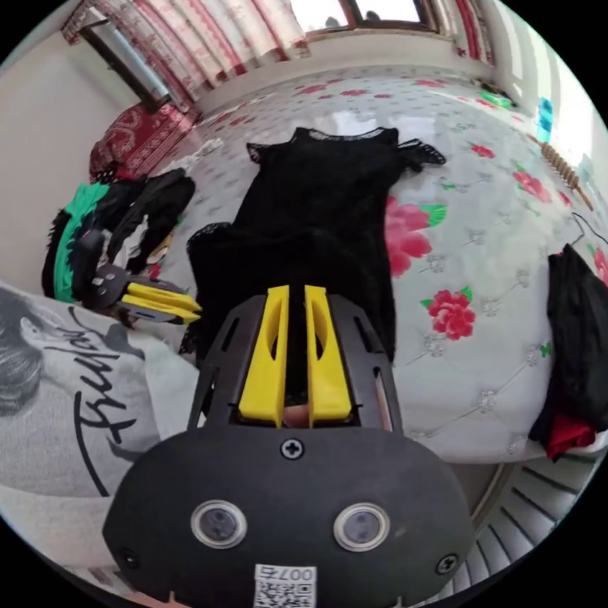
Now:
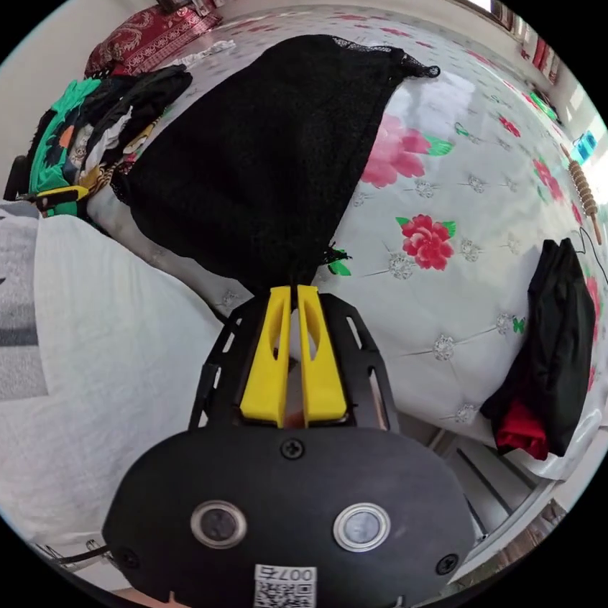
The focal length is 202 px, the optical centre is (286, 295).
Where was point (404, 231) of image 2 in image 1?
[430, 312]
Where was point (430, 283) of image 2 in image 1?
[463, 350]
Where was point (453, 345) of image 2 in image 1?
[494, 396]
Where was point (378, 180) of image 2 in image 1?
[396, 270]
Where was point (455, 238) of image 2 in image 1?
[474, 301]
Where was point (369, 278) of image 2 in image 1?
[411, 365]
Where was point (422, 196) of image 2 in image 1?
[436, 272]
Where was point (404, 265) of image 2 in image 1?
[438, 343]
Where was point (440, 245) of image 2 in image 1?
[463, 313]
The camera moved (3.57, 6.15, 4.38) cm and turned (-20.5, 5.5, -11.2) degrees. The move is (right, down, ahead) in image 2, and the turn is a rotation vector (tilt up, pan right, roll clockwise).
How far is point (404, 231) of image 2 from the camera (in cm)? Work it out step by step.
Same point in image 1: (430, 312)
Lens distortion: too large to triangulate
Depth by eye ≈ 26.3 cm
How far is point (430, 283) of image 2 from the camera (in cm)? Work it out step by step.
Same point in image 1: (463, 350)
Lens distortion: too large to triangulate
Depth by eye ≈ 24.5 cm
